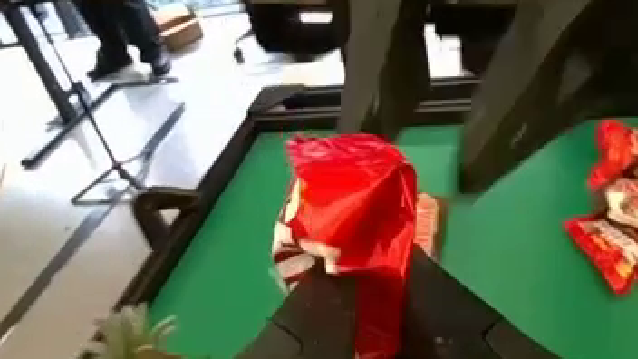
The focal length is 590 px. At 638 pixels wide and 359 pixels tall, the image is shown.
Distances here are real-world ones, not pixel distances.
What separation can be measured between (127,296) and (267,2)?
357 mm

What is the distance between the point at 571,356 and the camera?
37.6 centimetres

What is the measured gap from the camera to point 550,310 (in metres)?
0.407

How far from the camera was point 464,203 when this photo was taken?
51.2 cm

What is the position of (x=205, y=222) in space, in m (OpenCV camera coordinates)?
(-0.113, 0.042, 0.580)

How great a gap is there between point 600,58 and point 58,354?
183.7 cm

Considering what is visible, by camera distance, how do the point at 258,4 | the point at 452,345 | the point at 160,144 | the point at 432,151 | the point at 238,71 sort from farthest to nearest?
the point at 238,71 → the point at 160,144 → the point at 432,151 → the point at 258,4 → the point at 452,345

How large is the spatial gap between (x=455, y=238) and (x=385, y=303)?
16.13 inches

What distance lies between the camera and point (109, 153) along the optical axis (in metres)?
2.471

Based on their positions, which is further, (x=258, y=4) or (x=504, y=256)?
(x=504, y=256)

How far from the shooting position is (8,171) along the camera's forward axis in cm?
273.9

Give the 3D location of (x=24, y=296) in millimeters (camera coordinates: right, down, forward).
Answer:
(-1005, 399, 1944)

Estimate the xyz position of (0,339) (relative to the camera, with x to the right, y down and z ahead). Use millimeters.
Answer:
(-1005, 507, 1795)

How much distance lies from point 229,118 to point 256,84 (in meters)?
0.300

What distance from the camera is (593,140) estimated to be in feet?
1.774

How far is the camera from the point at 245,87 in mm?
2825

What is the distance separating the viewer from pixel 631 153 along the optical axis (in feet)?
1.544

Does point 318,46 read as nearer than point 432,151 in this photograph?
Yes

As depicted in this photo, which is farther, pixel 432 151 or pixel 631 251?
pixel 432 151

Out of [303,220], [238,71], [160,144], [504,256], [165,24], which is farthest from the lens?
[165,24]

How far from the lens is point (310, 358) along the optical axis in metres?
0.066

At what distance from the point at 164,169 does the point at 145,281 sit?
6.388 feet

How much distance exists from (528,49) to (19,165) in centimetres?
301.1
